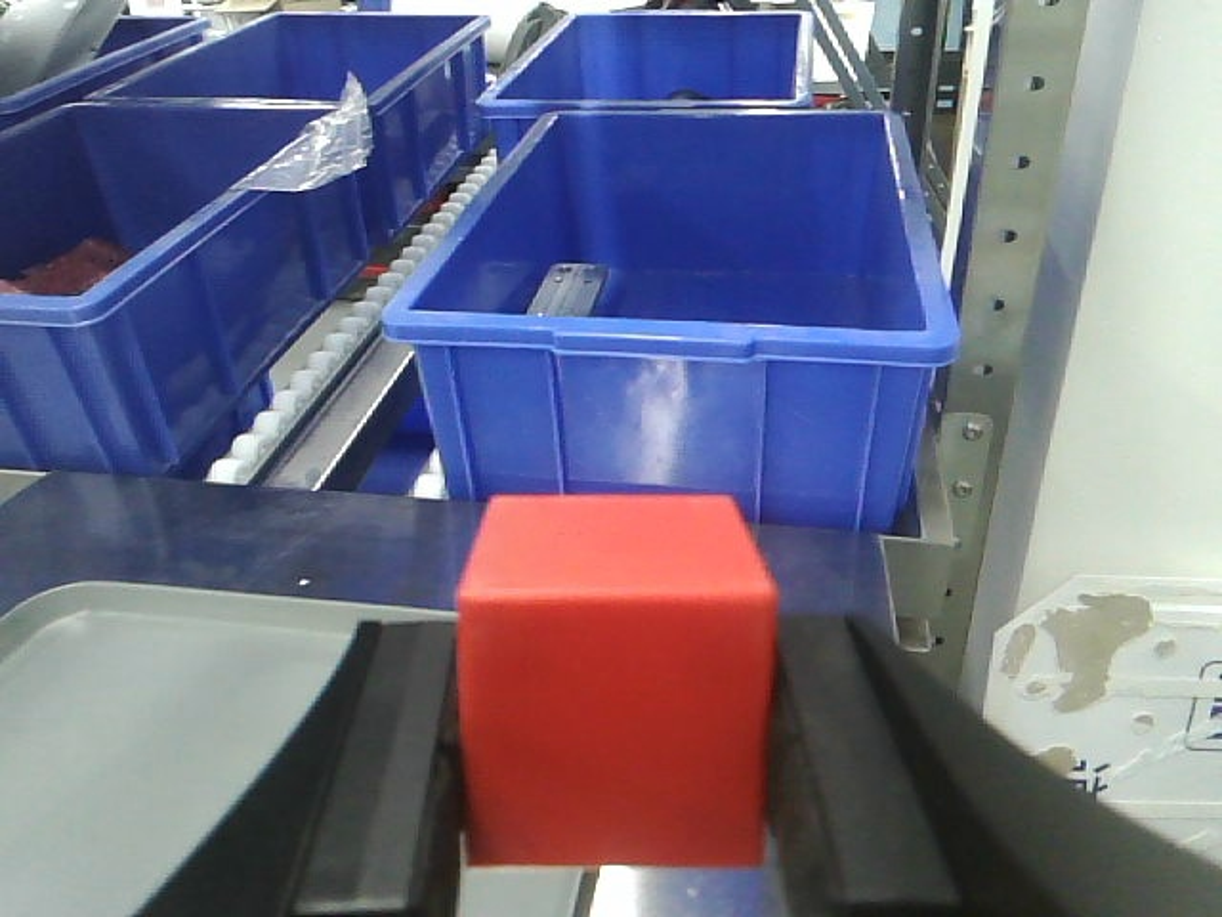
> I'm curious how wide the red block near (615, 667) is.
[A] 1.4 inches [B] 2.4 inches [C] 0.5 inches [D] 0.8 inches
[A] 1.4 inches
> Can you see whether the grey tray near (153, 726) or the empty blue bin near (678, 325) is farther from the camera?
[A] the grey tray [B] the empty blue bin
[B] the empty blue bin
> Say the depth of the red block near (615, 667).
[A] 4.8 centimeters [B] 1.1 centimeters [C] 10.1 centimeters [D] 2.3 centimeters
[C] 10.1 centimeters
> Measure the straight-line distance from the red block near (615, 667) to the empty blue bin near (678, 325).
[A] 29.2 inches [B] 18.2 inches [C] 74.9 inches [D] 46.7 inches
[B] 18.2 inches
